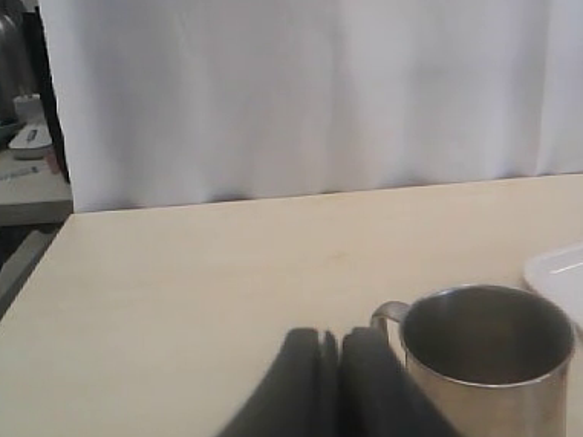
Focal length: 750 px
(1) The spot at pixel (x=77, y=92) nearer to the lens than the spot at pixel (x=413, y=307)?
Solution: No.
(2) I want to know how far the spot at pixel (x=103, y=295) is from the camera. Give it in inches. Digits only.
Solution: 22.7
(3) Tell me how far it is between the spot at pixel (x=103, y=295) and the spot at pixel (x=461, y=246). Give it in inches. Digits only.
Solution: 10.8
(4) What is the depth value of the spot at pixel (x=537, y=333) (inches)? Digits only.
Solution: 14.1
